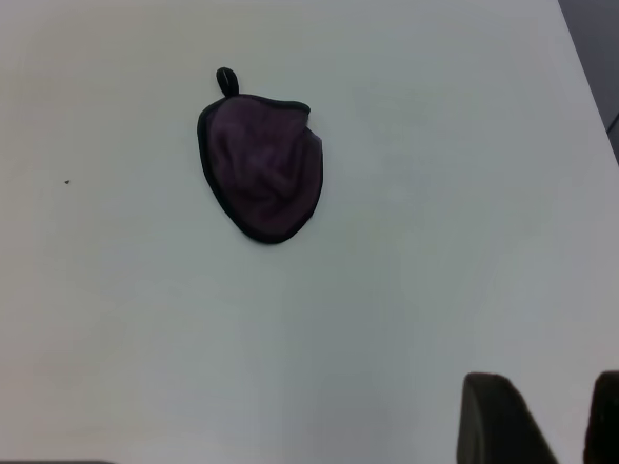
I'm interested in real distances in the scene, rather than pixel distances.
(1) Give me the direct distance from the point at <248, 65> to the point at <387, 43>.
Solution: 0.154 m.
(2) How far does the camera sit from the point at <387, 43>?
Solution: 0.700 m.
(3) Depth estimate for the point at <550, 135>, please.
Solution: 0.647 m.
(4) Tell me the distance from the viewpoint to the point at <248, 65>.
Solution: 0.667 m.
(5) I'm trying to tell which is farther from the camera, the point at <542, 128> or the point at <457, 337>.
Solution: The point at <542, 128>.
(6) Does the point at <386, 463> lie farther from the camera than the point at <378, 74>? Answer yes or no.
Solution: No.
